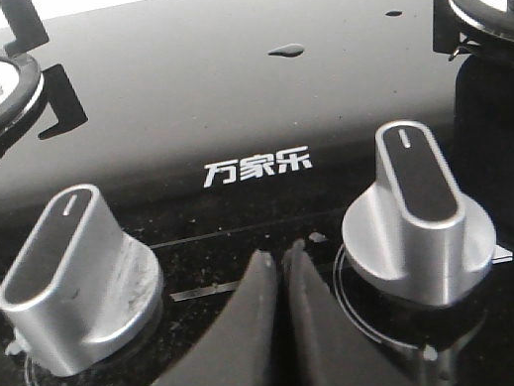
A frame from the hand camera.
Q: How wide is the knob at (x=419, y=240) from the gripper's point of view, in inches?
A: Approximately 1.3in.
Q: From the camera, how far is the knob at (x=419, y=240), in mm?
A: Approximately 109mm.
